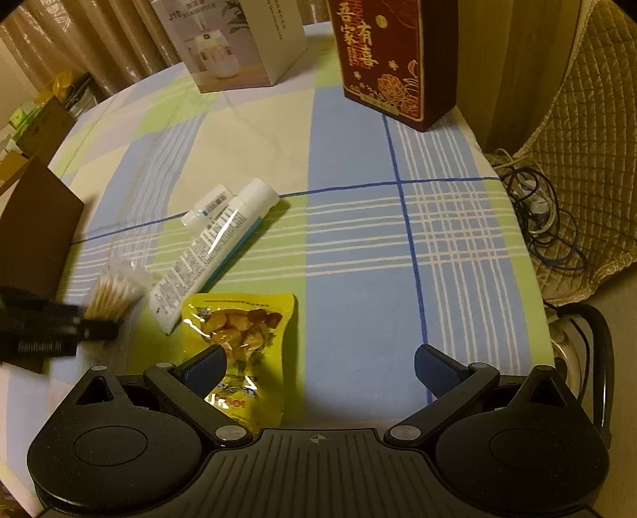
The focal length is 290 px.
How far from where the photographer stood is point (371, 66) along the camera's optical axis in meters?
0.22

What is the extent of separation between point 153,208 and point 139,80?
1.48 meters

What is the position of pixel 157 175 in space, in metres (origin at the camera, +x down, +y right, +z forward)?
(-0.116, -0.182, 0.302)

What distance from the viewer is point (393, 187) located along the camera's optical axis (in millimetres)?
225

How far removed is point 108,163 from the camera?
0.35 m

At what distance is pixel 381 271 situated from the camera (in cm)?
19.8

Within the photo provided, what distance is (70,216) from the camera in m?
0.30

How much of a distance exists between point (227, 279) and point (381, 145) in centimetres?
17.5

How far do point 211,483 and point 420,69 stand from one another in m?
0.26

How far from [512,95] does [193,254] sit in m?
0.78

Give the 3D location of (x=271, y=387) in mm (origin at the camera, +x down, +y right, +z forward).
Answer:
(68, -26, 171)

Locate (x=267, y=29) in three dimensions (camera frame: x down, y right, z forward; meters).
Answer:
(-0.305, -0.057, 0.275)

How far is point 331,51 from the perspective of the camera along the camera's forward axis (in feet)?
1.14

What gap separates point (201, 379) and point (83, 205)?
0.39 metres

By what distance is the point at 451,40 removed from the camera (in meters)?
0.17

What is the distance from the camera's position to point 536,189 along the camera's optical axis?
436mm

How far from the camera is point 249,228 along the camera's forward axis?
0.731ft

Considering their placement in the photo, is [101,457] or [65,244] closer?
[101,457]

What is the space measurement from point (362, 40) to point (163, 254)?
0.857 ft

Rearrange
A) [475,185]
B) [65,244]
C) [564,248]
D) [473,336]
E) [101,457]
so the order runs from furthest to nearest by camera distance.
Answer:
[564,248] > [65,244] > [475,185] > [473,336] > [101,457]

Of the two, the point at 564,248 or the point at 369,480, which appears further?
the point at 564,248

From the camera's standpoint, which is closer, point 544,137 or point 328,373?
point 328,373

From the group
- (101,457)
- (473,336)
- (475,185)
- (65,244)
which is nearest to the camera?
(101,457)
